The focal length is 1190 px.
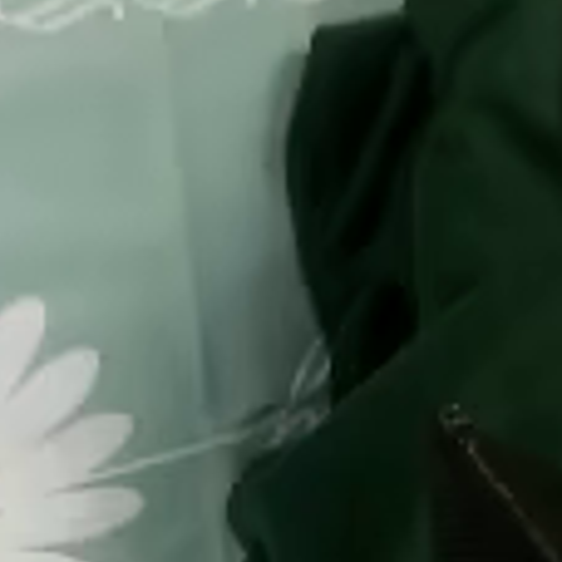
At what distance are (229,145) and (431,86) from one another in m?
0.054

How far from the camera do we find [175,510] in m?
0.309

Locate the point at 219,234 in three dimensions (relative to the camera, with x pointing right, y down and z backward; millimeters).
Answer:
(-16, -12, -305)

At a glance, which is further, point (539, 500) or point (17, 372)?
point (17, 372)

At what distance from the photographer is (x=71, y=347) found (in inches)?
11.38

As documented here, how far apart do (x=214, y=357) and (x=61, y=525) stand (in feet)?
0.189

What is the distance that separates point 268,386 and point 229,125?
0.231 ft

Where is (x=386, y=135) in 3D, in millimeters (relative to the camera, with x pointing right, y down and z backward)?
(28, -38, -311)

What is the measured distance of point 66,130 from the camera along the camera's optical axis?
282 mm

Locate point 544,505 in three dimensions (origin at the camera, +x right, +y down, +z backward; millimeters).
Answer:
(21, 18, -98)

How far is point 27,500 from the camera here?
11.35 inches

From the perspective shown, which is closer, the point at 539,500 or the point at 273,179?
the point at 539,500

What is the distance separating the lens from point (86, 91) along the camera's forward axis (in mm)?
283

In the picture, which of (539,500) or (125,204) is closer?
(539,500)

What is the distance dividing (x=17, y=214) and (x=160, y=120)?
0.043 m

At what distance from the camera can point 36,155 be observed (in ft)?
0.916

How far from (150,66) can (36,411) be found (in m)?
0.089

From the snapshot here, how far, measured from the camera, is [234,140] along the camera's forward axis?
30.4cm

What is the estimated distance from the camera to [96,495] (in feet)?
0.976

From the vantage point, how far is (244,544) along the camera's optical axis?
31.0cm

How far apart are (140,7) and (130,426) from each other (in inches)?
4.13
